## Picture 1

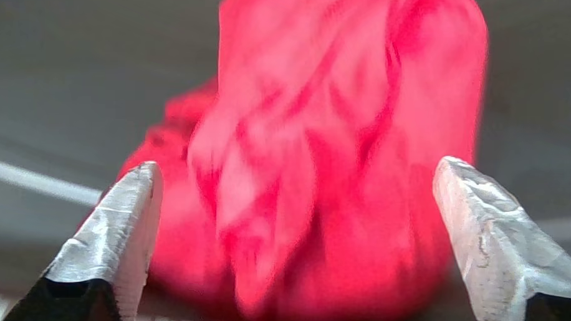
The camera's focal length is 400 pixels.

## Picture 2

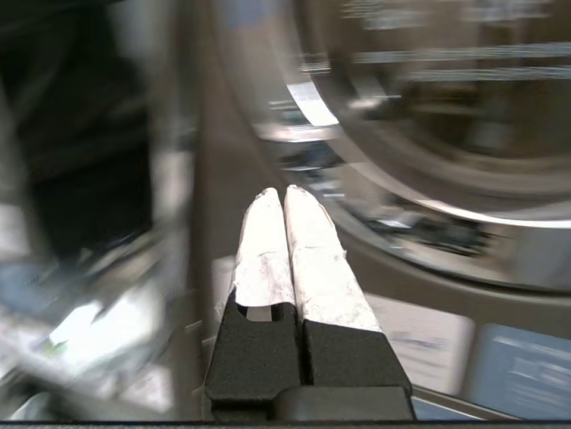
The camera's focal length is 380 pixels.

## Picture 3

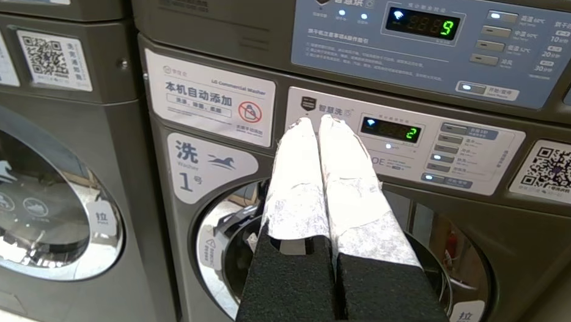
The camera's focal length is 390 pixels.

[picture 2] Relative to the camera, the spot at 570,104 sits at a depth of 11.4 inches.
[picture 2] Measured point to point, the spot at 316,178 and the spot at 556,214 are 7.7 inches apart.
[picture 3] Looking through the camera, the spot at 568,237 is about 22.6 inches away.
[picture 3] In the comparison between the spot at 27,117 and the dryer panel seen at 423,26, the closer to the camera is the dryer panel seen at 423,26.
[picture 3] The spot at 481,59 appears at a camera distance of 16.2 inches.
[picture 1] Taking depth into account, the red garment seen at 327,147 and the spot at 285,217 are 1.3 inches apart.
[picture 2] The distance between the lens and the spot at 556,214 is 12.5 inches.
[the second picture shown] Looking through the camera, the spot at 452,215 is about 13.6 inches away.
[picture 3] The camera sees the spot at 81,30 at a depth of 21.3 inches.
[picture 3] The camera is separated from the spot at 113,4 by 21.0 inches.
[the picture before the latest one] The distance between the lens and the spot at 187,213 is 21.4 inches.
